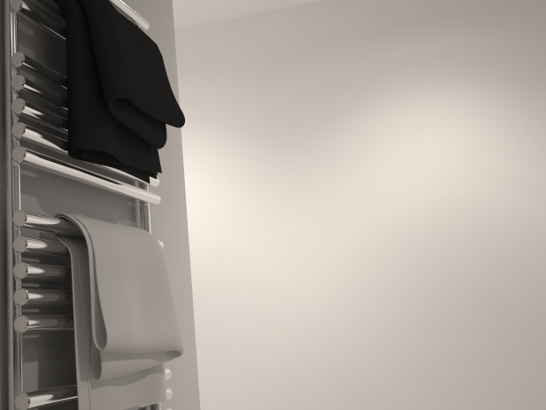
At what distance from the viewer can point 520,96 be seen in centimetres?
289

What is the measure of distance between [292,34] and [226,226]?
0.82 m

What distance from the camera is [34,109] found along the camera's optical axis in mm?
1103

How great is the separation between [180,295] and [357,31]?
1.74 m

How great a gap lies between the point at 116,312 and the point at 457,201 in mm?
1972

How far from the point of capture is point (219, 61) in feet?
10.6

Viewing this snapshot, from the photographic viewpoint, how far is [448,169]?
292 centimetres

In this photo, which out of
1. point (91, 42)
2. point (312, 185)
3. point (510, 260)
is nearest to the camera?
point (91, 42)

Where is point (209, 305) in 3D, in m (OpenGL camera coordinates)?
(-0.25, -0.39, -3.10)

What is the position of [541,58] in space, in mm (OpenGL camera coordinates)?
(991, 543, -2885)

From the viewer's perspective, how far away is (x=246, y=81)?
3181 mm

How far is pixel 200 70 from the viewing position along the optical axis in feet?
10.6

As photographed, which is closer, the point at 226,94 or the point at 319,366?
the point at 319,366

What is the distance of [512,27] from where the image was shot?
293cm

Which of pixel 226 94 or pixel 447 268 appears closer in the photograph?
pixel 447 268

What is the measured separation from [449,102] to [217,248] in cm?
106

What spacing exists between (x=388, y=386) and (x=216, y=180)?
102cm

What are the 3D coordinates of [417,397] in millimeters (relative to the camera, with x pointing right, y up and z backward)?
(507, -672, -2858)

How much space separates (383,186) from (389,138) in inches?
7.3

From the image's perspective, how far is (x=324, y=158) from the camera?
3054 mm

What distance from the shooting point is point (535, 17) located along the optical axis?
291 cm

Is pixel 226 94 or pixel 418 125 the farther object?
pixel 226 94

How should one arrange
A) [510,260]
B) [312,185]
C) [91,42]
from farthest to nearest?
[312,185] > [510,260] > [91,42]
